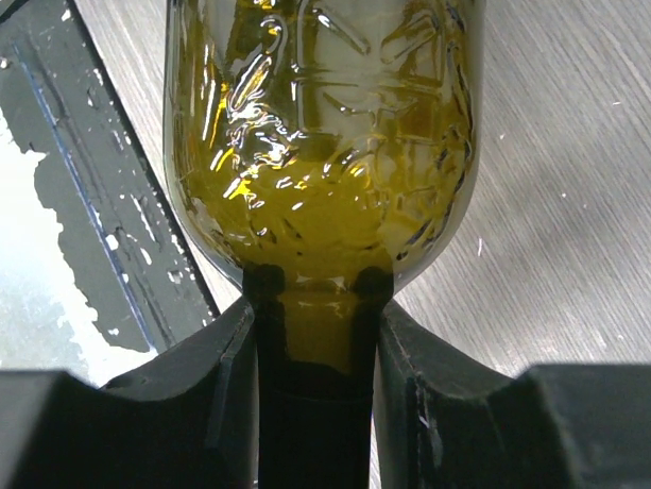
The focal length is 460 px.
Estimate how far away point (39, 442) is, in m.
0.04
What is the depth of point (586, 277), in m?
0.24
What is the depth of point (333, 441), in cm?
11.2
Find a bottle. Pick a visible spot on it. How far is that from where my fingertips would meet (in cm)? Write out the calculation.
Where the fingertips would meet: pixel (316, 295), depth ~ 14.9 cm
Bottle: pixel (323, 68), depth ~ 9.5 cm
Forward = object depth - fingertip depth = 9.5 - 14.9 = -5.4 cm
Right of the fingertips ~ 0.2 cm
Down from the fingertips ~ -5.3 cm
Straight-line distance = sqrt(forward**2 + right**2 + down**2) = sqrt((-5.4)**2 + 0.2**2 + (-5.3)**2) = 7.6 cm
